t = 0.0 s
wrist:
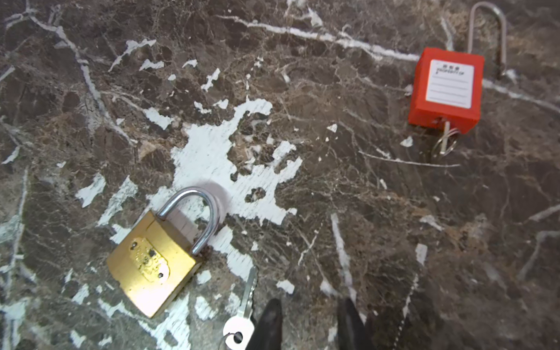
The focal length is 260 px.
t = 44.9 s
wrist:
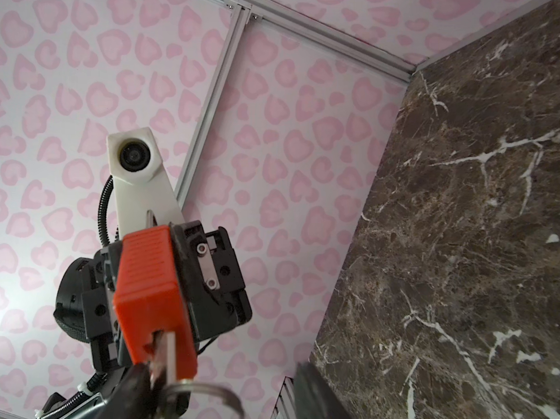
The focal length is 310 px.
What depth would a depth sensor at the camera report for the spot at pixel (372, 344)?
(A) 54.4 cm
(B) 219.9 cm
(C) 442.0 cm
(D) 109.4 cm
(A) 54.4 cm
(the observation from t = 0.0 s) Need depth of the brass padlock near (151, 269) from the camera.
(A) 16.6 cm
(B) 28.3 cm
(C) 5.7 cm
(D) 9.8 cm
(A) 16.6 cm
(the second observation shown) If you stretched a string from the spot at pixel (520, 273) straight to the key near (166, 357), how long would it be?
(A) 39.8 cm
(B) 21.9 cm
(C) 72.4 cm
(A) 39.8 cm
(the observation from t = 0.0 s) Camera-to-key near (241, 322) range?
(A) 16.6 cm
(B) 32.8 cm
(A) 16.6 cm
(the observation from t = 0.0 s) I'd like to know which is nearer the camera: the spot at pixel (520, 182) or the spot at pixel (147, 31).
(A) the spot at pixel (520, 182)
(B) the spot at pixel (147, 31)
(A) the spot at pixel (520, 182)
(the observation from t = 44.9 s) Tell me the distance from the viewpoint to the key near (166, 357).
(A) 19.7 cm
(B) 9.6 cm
(B) 9.6 cm
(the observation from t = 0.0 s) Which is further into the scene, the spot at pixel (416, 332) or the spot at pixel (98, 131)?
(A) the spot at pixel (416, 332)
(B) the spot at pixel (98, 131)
(B) the spot at pixel (98, 131)
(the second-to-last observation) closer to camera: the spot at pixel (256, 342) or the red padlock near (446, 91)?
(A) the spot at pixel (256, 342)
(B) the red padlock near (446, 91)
(A) the spot at pixel (256, 342)
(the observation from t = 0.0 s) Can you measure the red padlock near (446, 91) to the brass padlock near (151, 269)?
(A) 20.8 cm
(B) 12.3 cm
(A) 20.8 cm
